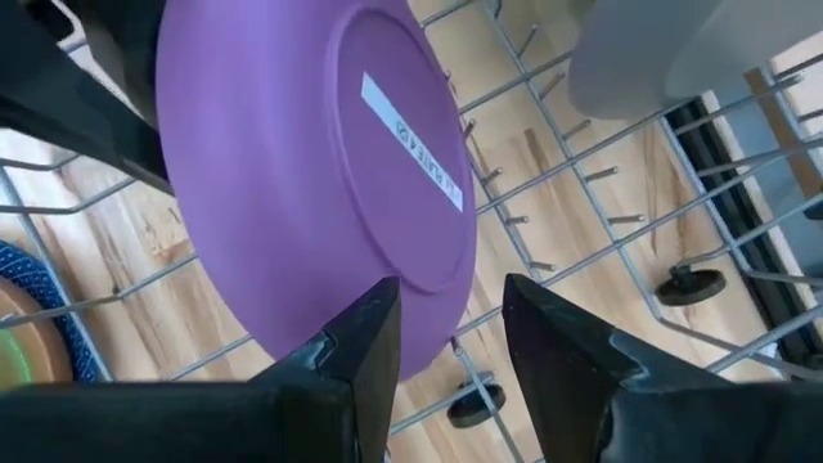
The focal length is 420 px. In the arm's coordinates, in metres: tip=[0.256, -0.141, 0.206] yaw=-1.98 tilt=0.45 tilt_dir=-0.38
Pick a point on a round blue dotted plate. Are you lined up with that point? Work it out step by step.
Round blue dotted plate: pixel (23, 270)
Where the gripper would land: (444, 286)
Offset right in the image ≈ -0.306 m
Offset up in the image ≈ 0.004 m
Image right, in the arm's axes = (cos(yaw), sin(yaw)) = (cos(-1.98), sin(-1.98)) = (-0.398, -0.917)
Image up, in the arm's axes = (-sin(yaw), cos(yaw)) = (0.917, -0.398)
Move = offset right × image right + offset up × image up = -0.306 × (-0.398, -0.917) + 0.004 × (0.917, -0.398) = (0.125, 0.279) m
Goal = tip + move = (0.256, -0.141) + (0.125, 0.279) = (0.381, 0.138) m
Distance to move = √(0.125² + 0.279²) = 0.306 m
Lined up (within 0.02 m)? 0.306 ≥ 0.02, so no
